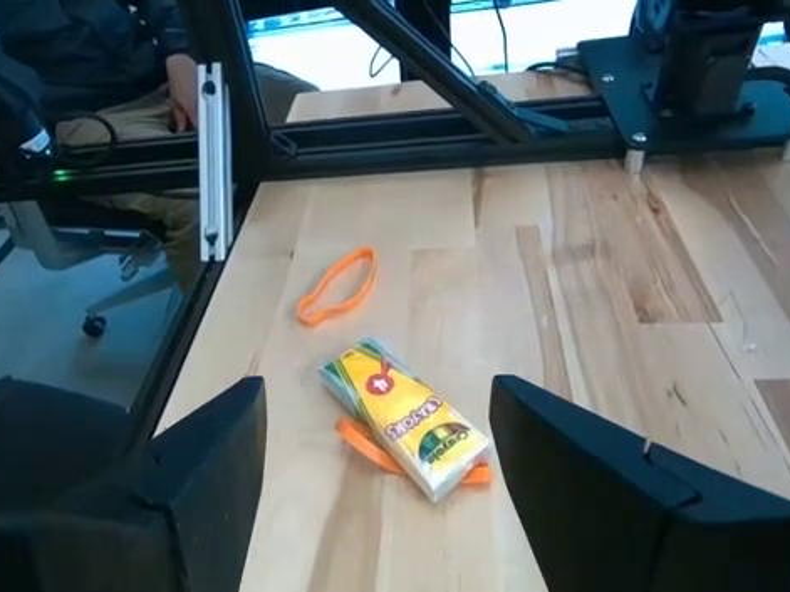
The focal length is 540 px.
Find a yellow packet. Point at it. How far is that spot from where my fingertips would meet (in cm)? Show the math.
Where the fingertips would meet: at (391, 392), depth ≈ 10.9 cm
Yellow packet: at (425, 435), depth ≈ 26.1 cm
Forward = object depth - fingertip depth = 26.1 - 10.9 = 15.2 cm
Right of the fingertips ≈ 3.1 cm
Down from the fingertips ≈ 4.6 cm
Distance = √(forward² + right² + down²) = √(15.2² + 3.1² + 4.6²) = 16.2 cm
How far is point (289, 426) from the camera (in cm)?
29.6
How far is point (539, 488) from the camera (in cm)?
8.6
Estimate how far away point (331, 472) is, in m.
0.272
